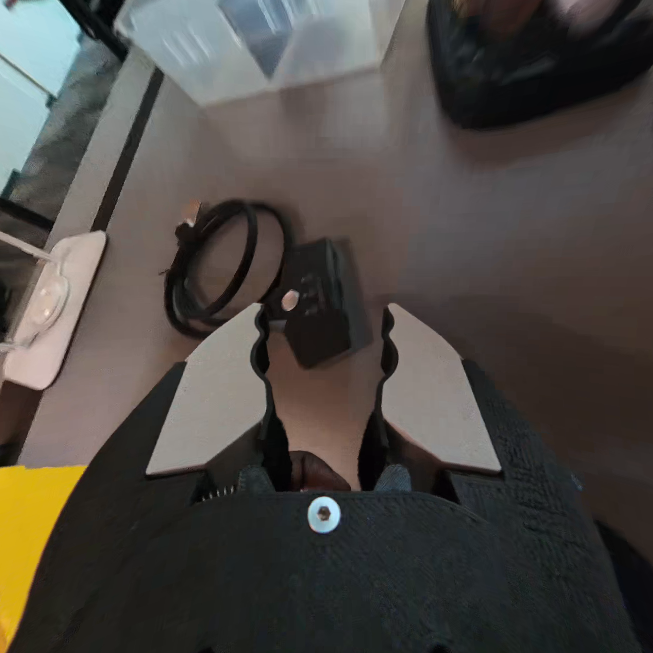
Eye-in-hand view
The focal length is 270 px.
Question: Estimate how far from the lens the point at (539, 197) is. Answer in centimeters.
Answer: approximately 16.6 cm

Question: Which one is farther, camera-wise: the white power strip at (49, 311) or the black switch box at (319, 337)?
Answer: the white power strip

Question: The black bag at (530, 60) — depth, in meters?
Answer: approximately 0.171 m

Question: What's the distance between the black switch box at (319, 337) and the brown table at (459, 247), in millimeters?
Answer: approximately 108 mm

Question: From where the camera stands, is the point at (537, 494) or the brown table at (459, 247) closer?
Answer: the point at (537, 494)

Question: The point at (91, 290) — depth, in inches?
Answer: approximately 14.5 in

